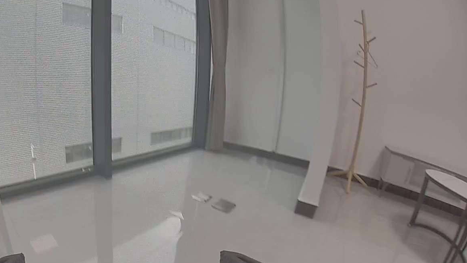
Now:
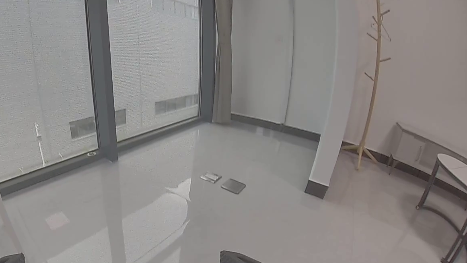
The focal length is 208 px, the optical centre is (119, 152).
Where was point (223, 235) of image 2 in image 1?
[214, 247]
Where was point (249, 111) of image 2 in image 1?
[241, 139]
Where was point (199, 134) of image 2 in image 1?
[192, 159]
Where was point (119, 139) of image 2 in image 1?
[114, 159]
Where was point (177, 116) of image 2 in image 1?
[172, 143]
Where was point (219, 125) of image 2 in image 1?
[211, 152]
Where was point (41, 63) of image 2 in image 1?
[46, 79]
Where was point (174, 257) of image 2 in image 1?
out of view
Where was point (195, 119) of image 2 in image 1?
[188, 145]
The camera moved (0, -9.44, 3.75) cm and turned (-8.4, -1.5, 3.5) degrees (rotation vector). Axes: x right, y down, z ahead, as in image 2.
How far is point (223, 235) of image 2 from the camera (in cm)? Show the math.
Match in image 1: (214, 247)
Lens distortion: too large to triangulate
Estimated depth ≈ 86.7 cm
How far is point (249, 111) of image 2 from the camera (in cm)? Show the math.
Match in image 1: (241, 139)
Lens distortion: too large to triangulate
Estimated depth ≈ 226.2 cm
